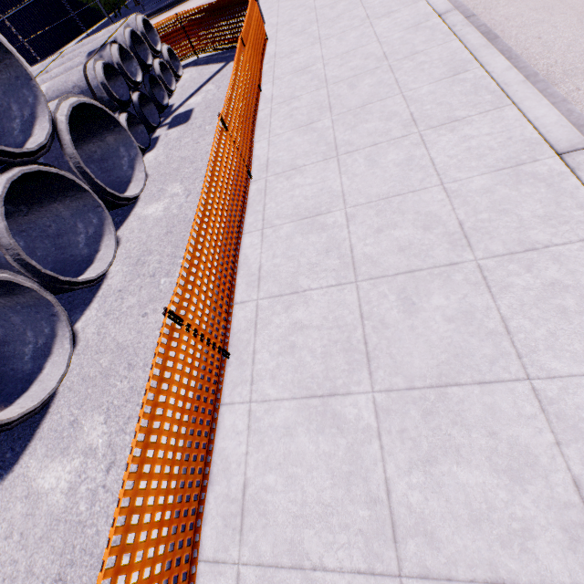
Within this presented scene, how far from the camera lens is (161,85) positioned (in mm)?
8852

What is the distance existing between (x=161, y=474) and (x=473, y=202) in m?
4.15

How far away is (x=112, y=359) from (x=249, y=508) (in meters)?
2.89

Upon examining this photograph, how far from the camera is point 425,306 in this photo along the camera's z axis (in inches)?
118

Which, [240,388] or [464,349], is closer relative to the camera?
[464,349]

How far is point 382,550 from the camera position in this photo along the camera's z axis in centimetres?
213

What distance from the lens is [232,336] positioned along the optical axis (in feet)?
11.7

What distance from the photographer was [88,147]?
22.1ft

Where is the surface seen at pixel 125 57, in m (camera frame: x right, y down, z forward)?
(-4.45, -6.27, 7.80)

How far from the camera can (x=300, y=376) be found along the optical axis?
3020mm

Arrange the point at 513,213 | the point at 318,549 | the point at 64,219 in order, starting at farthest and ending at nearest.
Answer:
the point at 64,219 > the point at 513,213 > the point at 318,549

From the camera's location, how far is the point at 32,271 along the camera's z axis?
4207mm

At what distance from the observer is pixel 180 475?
236cm

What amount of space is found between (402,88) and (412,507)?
6.10m

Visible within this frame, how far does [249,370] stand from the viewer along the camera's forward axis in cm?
324

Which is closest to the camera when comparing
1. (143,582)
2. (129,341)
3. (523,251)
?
(143,582)

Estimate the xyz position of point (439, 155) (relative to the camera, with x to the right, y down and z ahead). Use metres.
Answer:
(2.04, -1.89, 4.04)

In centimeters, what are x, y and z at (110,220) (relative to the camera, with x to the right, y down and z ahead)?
(-347, -137, 559)

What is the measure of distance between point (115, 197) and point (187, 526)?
5.84 metres

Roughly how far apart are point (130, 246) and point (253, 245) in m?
2.84

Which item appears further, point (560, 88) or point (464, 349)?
point (560, 88)

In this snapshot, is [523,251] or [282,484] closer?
[282,484]

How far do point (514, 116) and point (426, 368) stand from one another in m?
3.80
